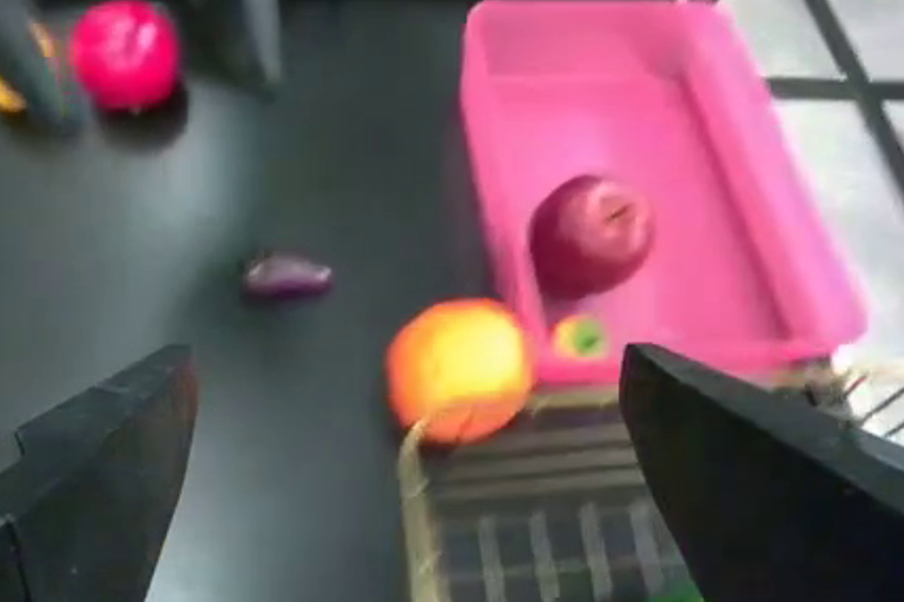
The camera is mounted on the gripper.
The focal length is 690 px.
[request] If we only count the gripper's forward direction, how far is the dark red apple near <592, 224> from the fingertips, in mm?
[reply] Something like 260mm.
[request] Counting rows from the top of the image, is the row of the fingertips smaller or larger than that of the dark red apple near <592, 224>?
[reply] The row number is larger for the fingertips.
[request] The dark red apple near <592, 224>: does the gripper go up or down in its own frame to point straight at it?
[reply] The gripper should go down.
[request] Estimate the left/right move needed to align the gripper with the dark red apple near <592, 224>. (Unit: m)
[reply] Maybe 0.113m right.
